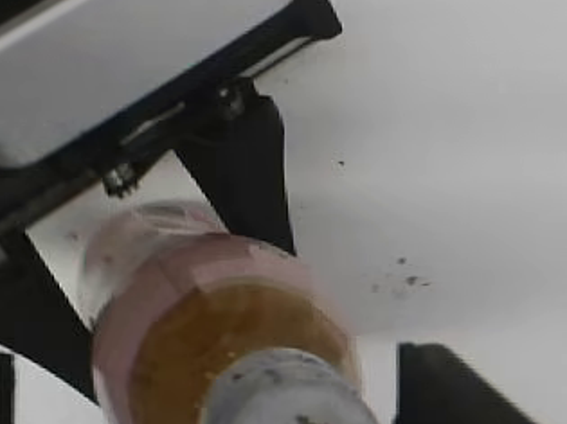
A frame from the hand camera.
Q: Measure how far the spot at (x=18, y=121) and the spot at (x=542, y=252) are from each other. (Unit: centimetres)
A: 29.6 cm
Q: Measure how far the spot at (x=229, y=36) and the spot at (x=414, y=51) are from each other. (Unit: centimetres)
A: 23.0 cm
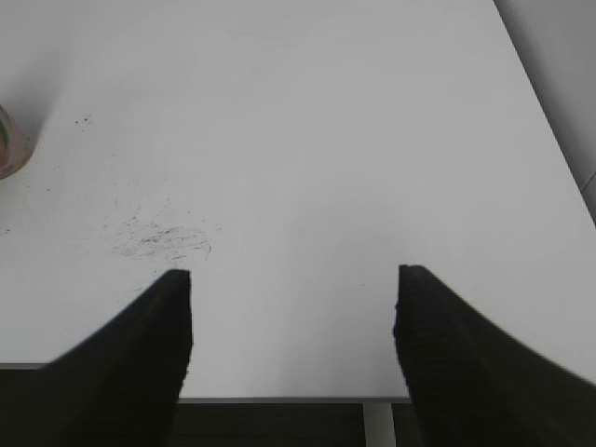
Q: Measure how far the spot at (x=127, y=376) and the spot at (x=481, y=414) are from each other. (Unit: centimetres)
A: 5.8 cm
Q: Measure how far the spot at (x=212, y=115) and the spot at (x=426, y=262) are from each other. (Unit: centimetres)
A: 27.3 cm
